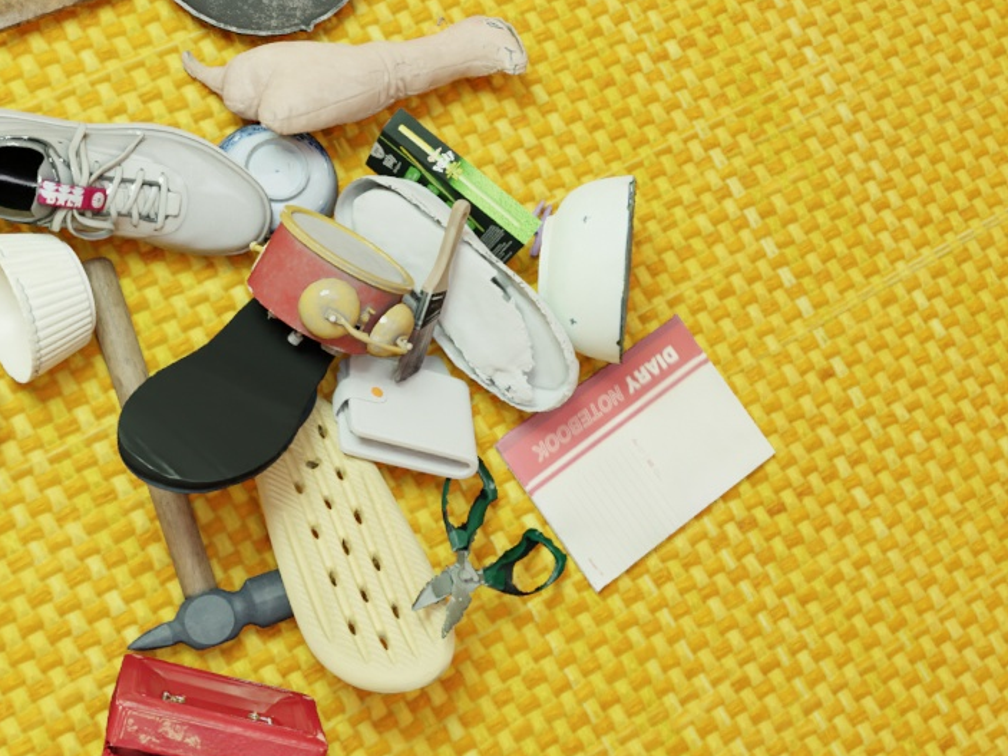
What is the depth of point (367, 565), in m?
0.99
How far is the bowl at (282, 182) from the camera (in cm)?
108.6
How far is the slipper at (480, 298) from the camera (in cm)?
107.6
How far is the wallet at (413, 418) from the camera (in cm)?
106.2
